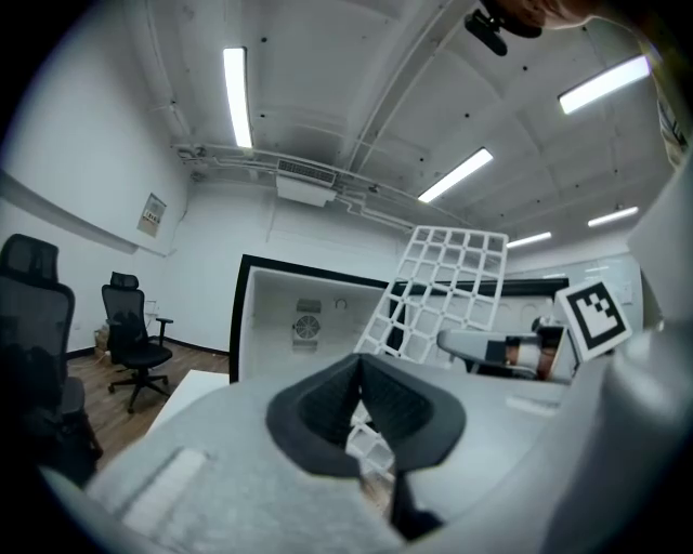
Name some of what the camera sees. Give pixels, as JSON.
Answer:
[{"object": "shelf", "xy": [449, 286]}]

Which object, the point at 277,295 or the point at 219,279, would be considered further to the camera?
the point at 219,279

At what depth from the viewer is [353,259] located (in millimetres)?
3225

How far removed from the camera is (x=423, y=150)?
7.217 feet

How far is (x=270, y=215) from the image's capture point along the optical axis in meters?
2.77

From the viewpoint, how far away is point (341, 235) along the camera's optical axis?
318.6cm

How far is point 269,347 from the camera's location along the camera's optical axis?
495 mm

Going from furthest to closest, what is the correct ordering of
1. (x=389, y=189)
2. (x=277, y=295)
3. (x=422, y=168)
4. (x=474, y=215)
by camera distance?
(x=474, y=215)
(x=389, y=189)
(x=422, y=168)
(x=277, y=295)

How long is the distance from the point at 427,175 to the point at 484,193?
1403 mm

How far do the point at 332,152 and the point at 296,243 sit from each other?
68.54 inches

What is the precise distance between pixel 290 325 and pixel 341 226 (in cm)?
290.6

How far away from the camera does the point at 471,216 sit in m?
3.65

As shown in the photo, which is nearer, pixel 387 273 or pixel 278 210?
pixel 278 210

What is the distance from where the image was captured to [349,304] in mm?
642

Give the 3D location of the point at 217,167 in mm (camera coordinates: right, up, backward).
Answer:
(-2508, 2039, -2211)

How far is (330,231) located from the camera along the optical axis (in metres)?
3.12

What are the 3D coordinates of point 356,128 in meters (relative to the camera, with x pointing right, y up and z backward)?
(0.079, 2.022, -1.786)

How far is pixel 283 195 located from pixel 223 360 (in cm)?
308.6
